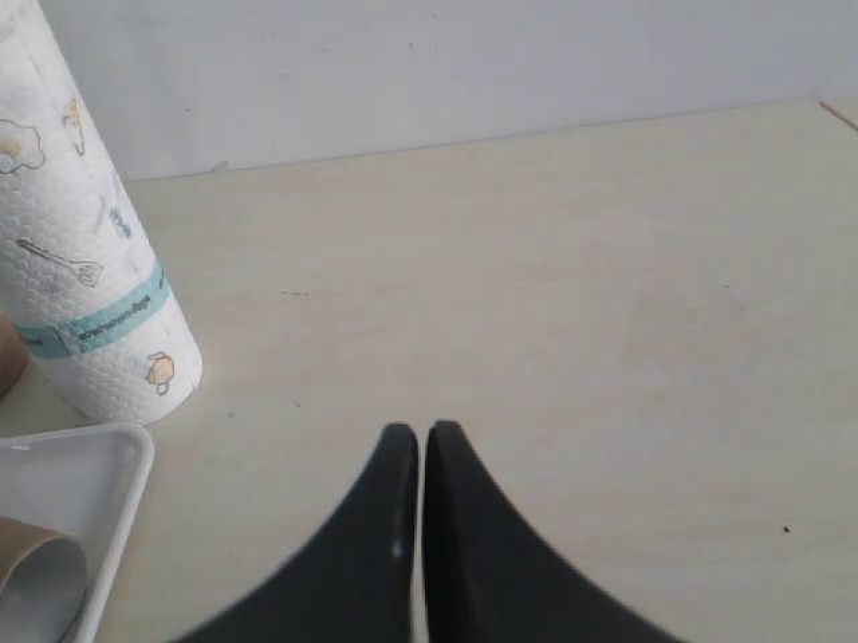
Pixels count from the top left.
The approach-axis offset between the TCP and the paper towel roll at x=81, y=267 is 22 cm.
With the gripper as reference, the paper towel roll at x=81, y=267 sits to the left.
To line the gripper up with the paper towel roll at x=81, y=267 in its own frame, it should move 17 cm to the left and 3 cm down.
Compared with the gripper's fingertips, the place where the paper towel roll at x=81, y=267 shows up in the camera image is higher.
